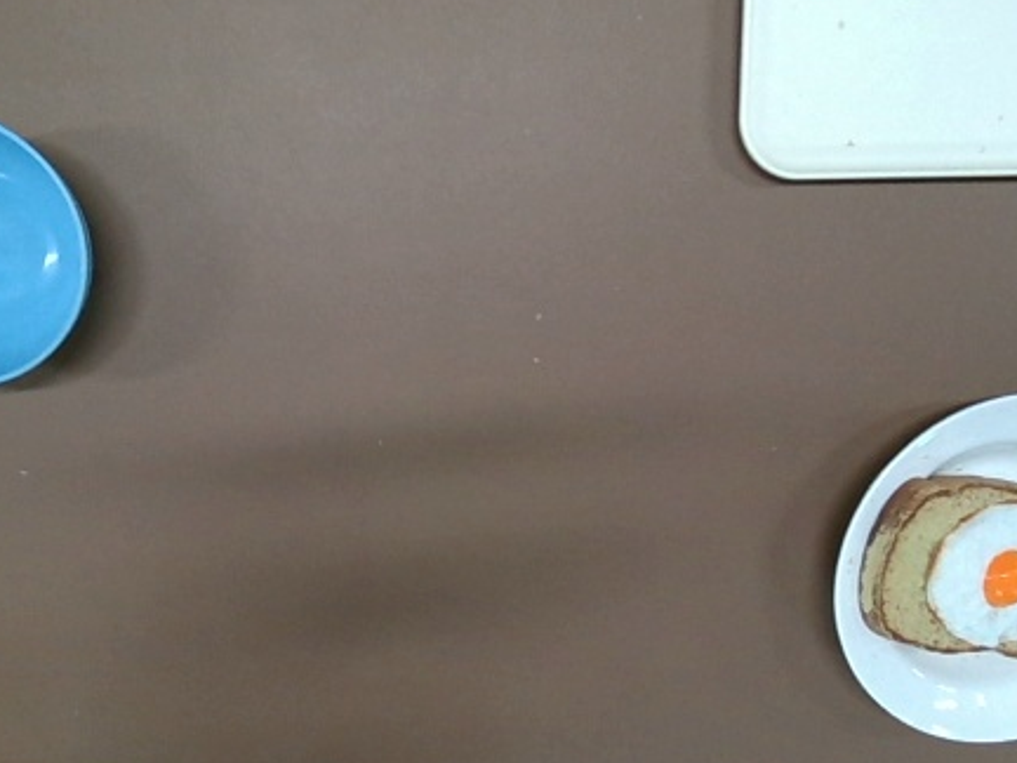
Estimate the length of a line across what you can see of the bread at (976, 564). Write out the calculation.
True size: about 10.7 cm
Edge pixels: (967, 650), (986, 479)
Apparent size = sqrt((986 - 967)^2 + (650 - 479)^2) = 172 px
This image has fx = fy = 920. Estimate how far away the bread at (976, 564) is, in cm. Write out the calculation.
Distance from the camera = focal length * true size / apparent size = 920 * 10.7 / 172 = 57.2 cm
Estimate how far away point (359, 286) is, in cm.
51.2
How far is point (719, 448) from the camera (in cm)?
54.7
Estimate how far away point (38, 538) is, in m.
0.53
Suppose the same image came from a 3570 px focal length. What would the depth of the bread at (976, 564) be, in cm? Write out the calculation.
Distance from the camera = focal length * true size / apparent size = 3570 * 10.7 / 172 = 222.1 cm
